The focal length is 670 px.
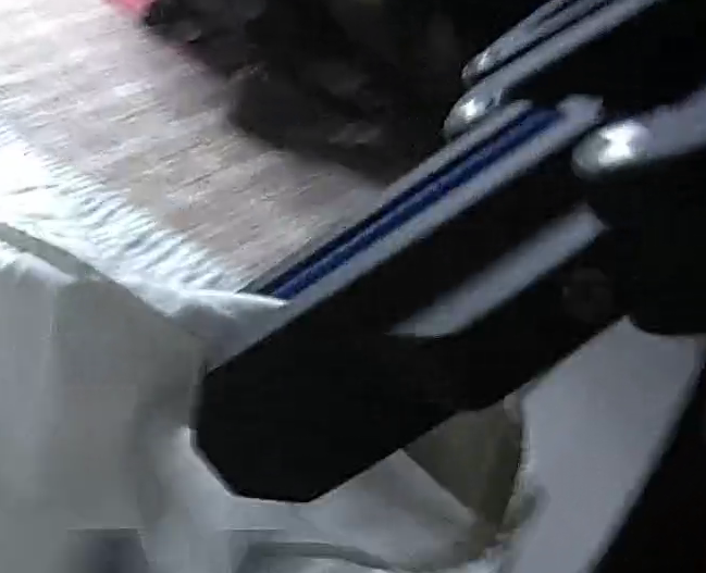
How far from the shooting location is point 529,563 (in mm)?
220

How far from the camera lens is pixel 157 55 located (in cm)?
34.2

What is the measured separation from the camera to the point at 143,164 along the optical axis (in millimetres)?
285

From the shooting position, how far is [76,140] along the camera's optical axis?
0.928ft

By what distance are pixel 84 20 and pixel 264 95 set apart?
0.448ft

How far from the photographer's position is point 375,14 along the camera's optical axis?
303mm

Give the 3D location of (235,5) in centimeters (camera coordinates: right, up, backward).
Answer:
(-5.0, 13.8, -30.5)

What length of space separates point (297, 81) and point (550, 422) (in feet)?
0.622

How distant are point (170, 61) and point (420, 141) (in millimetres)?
141

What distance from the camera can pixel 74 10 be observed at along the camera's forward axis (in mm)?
357

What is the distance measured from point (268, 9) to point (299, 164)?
0.077 m

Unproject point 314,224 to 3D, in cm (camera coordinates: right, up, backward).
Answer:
(-1.6, 2.7, -29.0)

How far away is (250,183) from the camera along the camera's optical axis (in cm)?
29.6

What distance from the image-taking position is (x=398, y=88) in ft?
1.058

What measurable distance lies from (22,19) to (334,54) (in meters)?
0.188

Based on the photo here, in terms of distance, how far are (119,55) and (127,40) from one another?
1.8 centimetres

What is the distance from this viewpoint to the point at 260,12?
299 millimetres

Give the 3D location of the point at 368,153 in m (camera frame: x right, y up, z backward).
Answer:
(0.009, 0.064, -0.319)
